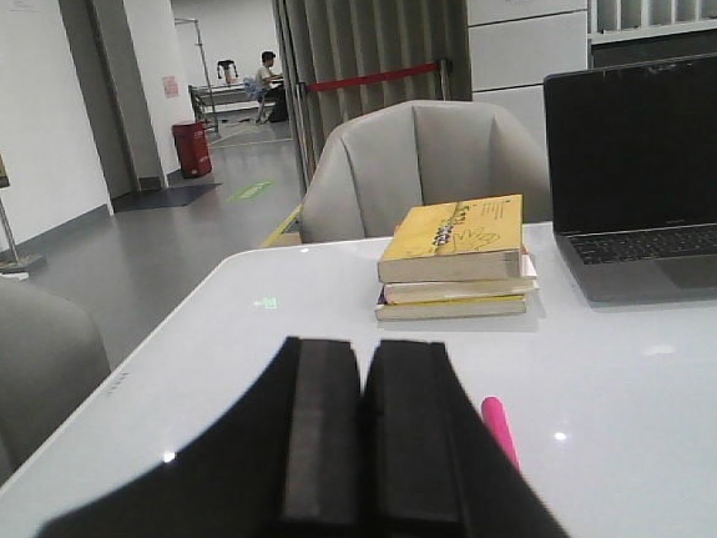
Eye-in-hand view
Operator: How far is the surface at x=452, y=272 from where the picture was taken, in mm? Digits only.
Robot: 623
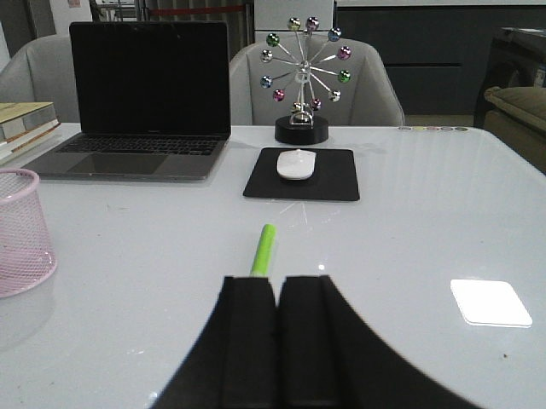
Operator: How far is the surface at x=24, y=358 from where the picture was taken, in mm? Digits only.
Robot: 335
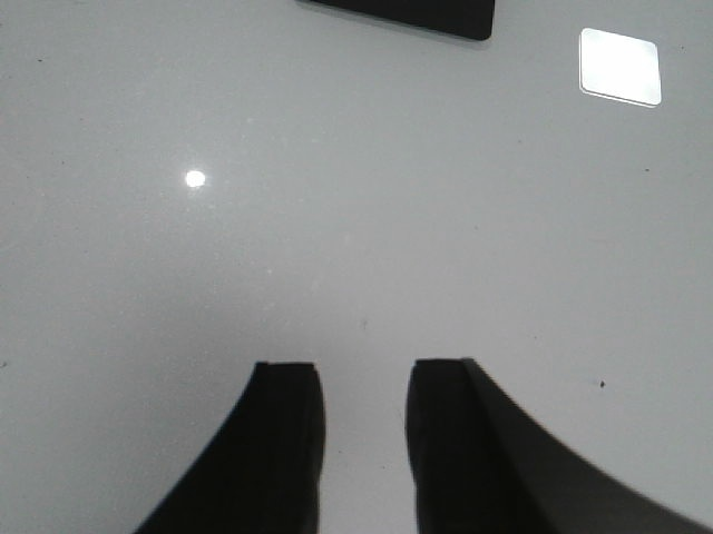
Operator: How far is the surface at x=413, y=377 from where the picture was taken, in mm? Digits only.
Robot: 104
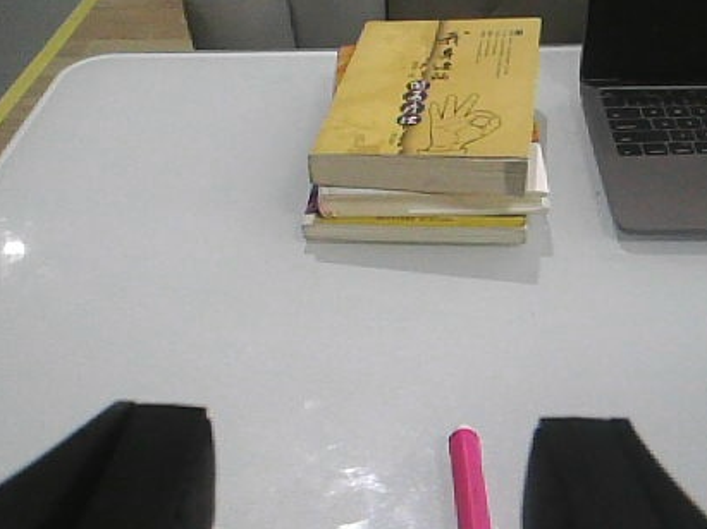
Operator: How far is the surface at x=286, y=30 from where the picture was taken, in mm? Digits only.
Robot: 1046
